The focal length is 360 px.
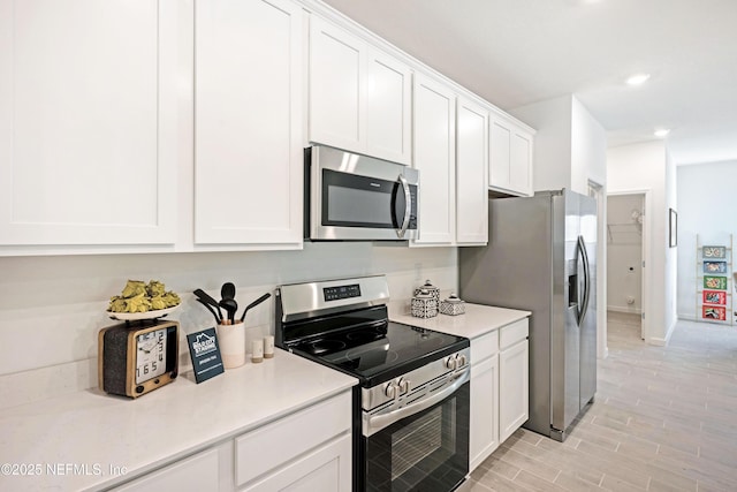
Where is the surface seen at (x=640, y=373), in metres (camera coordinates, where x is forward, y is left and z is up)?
(3.84, -2.87, -1.35)

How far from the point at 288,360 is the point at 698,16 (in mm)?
3000

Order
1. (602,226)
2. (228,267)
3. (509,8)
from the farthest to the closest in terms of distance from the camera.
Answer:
(602,226)
(509,8)
(228,267)

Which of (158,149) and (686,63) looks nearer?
(158,149)

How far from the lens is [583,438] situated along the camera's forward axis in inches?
102

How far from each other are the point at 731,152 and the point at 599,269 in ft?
12.6

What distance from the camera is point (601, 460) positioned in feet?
7.64

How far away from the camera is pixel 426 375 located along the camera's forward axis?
1.65m

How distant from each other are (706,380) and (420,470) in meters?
3.76

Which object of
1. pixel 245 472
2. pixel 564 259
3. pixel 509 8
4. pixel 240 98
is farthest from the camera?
pixel 564 259

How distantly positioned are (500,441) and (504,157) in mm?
2116

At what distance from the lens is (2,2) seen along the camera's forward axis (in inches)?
35.8

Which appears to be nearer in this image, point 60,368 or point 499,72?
point 60,368

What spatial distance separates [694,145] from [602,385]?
3953 millimetres

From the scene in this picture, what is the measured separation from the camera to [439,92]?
229 centimetres

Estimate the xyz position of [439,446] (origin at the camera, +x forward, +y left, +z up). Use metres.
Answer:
(1.77, -0.34, -0.97)

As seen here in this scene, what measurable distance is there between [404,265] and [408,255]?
0.08m

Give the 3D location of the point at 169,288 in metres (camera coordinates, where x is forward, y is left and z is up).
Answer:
(1.47, 0.80, -0.17)

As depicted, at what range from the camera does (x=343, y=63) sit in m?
1.72

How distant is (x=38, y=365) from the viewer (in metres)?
1.20

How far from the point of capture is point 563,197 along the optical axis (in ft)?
8.29

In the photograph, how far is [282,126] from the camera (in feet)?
4.88

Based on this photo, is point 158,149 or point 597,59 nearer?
point 158,149
